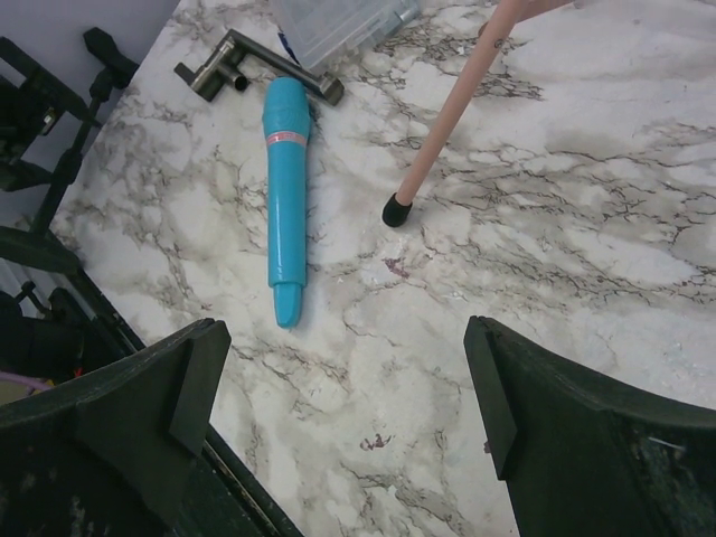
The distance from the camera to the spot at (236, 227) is 44.4 centimetres.
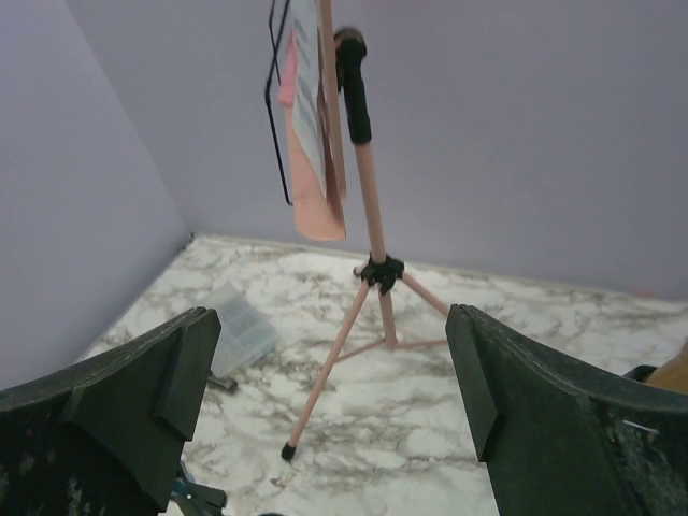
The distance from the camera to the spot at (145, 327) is 90.9 centimetres.
